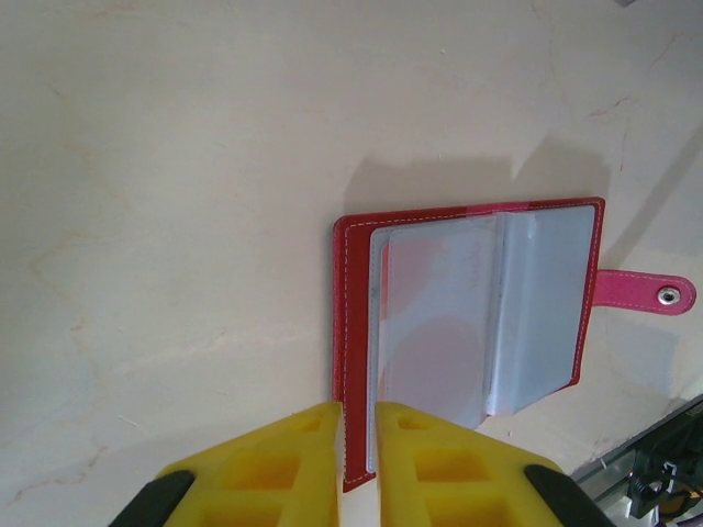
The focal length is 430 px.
In the comparison between the point at (121,89) and the point at (422,403), the closer to the camera is the point at (121,89).
From the lens, the point at (494,210) is about 17.6 centimetres away.
Of the point at (242,56) and the point at (47,67), the camera is farther from the point at (242,56).
Seen from the camera, the point at (138,194) lies at a depth of 10.7 centimetres.
The depth at the point at (78,363) is 10.8 centimetres.
The point at (47,67) and the point at (422,403) sit about 15.5 centimetres from each other.
